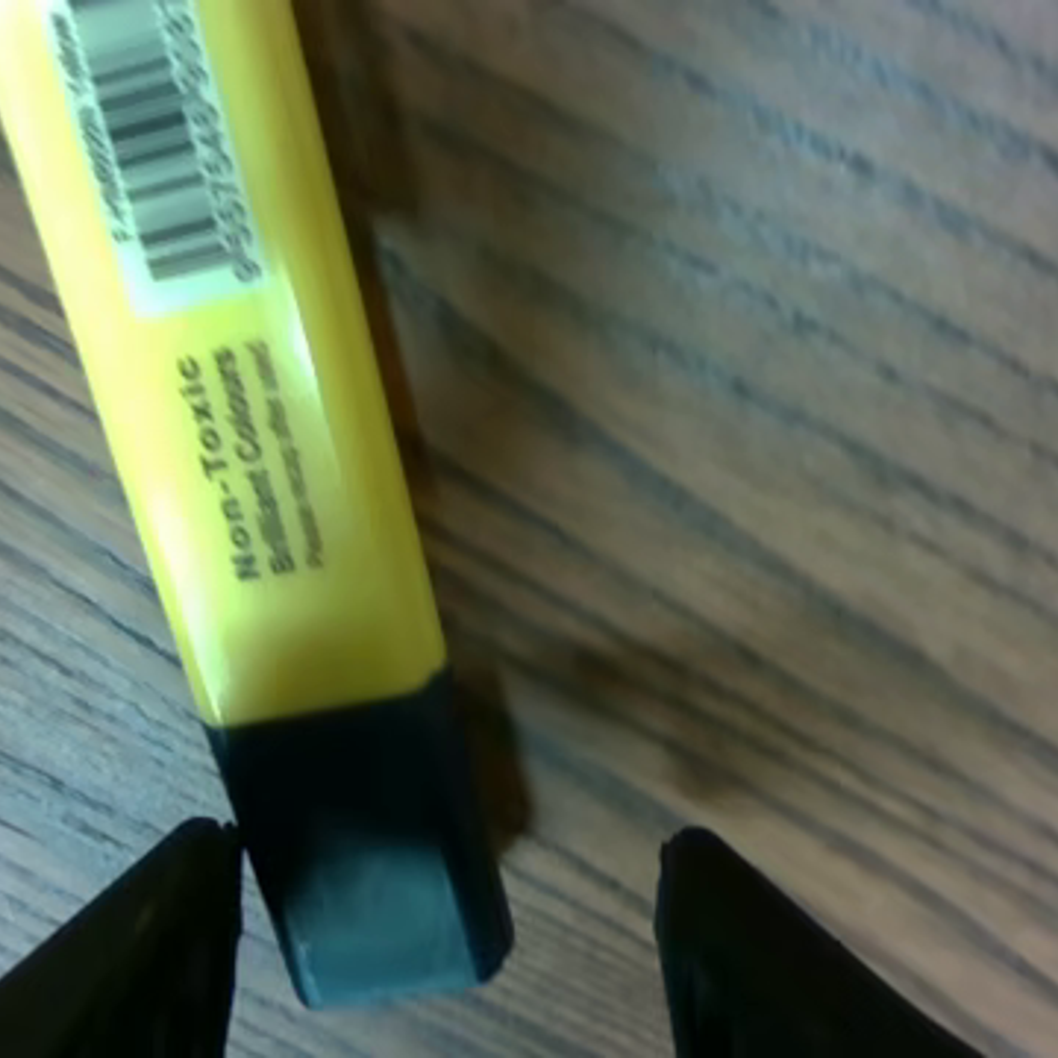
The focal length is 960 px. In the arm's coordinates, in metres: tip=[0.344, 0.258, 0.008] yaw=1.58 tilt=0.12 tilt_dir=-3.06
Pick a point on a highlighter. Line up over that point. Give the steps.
Highlighter: pixel (154, 101)
Going straight down, the gripper lands at: (454, 874)
Error right in the image ~ -0.023 m
Error up in the image ~ 0.071 m
Image right, in the arm's axes = (cos(yaw), sin(yaw)) = (cos(1.58), sin(1.58)) = (-0.009, 1.000)
Image up, in the arm's axes = (-sin(yaw), cos(yaw)) = (-1.000, -0.009)
Move = error right * image right + error up * image up = -0.023 * (-0.009, 1.000) + 0.071 * (-1.000, -0.009) = (-0.071, -0.024) m
Target = tip + move = (0.344, 0.258) + (-0.071, -0.024) = (0.273, 0.234) m
Distance to move = sqrt((-0.071)**2 + (-0.024)**2) = 0.075 m
Lined up already (within 0.02 m)? 0.075 >= 0.02, so no
